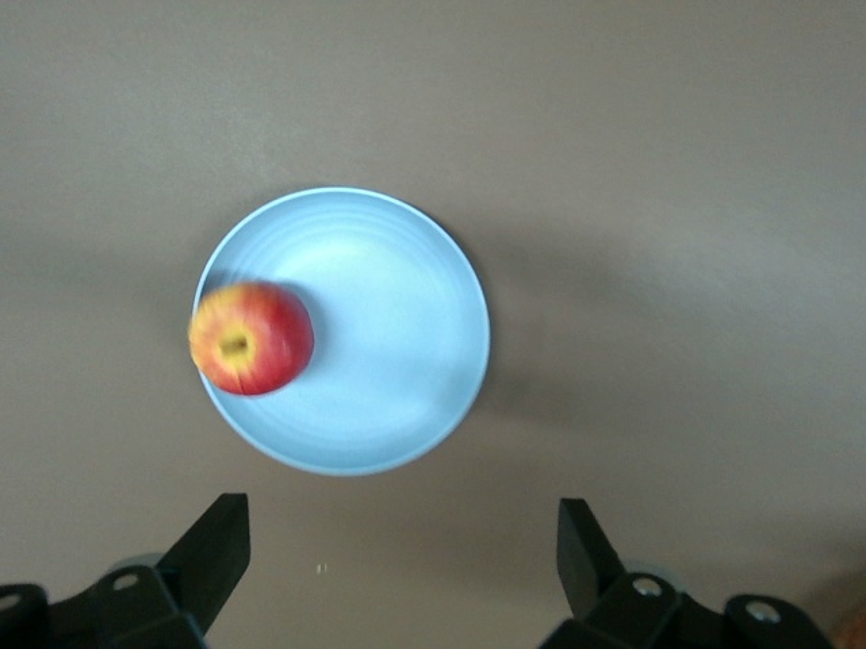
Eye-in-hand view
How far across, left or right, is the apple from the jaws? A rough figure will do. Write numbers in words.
left four inches

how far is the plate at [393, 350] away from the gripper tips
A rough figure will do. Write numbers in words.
nine inches

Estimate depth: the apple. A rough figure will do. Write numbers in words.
thirteen inches

